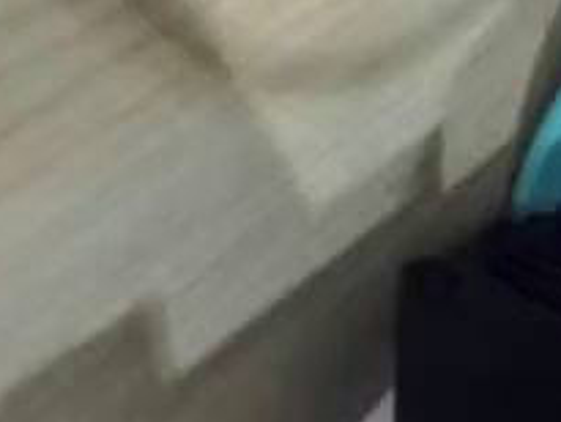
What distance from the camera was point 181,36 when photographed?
4.38 inches

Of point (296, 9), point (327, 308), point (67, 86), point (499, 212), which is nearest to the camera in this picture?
point (67, 86)

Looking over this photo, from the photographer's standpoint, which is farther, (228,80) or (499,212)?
(499,212)

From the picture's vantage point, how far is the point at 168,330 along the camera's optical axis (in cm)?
12.8

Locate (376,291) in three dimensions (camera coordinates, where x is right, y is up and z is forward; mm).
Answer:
(16, -13, 165)

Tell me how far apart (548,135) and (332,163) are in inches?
2.23

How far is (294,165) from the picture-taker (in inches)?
5.34

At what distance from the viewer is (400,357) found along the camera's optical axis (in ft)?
0.478

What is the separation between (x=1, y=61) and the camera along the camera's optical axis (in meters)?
0.095

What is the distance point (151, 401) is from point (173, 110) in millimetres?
40

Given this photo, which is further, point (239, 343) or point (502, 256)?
point (502, 256)

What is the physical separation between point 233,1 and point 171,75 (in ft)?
0.039

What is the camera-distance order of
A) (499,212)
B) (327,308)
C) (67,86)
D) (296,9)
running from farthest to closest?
(499,212), (327,308), (296,9), (67,86)

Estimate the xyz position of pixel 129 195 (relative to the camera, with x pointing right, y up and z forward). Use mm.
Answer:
(-17, 2, 115)

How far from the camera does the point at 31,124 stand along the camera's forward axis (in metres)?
0.100

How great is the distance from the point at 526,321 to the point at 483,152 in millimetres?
40

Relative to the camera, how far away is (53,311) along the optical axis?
112 millimetres

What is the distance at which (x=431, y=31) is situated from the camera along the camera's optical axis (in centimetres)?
14.9

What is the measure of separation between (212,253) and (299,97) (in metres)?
0.023

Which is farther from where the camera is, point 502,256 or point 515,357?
point 502,256

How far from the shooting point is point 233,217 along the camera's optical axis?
13.0cm

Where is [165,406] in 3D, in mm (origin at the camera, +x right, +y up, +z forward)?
(-15, -25, 134)

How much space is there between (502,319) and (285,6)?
59mm
